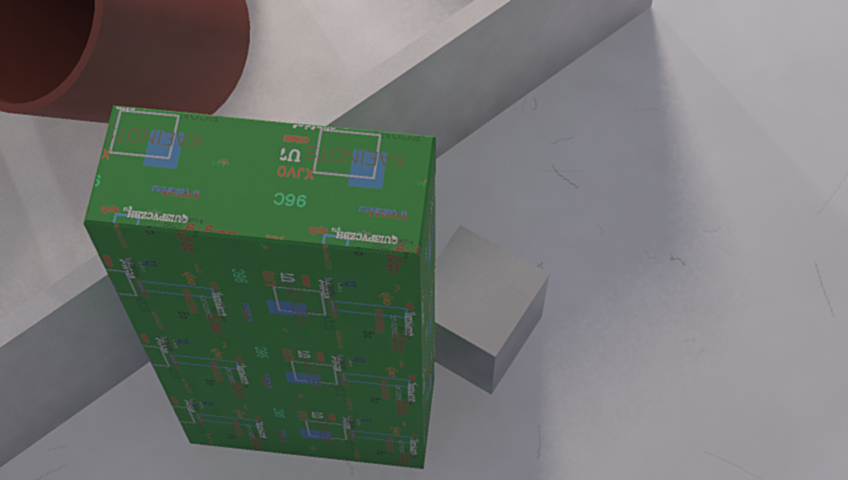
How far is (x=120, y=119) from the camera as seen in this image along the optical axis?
356 mm

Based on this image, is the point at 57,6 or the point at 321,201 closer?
the point at 321,201

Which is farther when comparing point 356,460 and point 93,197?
point 356,460

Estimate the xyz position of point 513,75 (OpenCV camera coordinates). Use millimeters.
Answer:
(35, -64, 541)

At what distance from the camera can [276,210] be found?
344mm

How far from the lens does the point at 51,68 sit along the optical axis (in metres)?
0.49

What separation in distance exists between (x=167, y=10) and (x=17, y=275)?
13.5 centimetres

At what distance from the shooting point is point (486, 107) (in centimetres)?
54.6

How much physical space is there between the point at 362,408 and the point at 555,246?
0.12m

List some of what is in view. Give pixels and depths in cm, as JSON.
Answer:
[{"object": "cube", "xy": [484, 307], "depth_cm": 48.0}]

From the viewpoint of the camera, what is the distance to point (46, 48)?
49.2 cm

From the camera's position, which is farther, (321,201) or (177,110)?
(177,110)

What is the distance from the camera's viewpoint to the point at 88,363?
1.574 ft

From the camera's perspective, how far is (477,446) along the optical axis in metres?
0.49

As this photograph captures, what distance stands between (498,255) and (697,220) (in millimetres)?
94

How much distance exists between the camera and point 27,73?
0.48 meters

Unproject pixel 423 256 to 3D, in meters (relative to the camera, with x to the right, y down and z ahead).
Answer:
(0.000, 0.004, 0.353)

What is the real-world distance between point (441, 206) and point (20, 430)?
0.18 meters
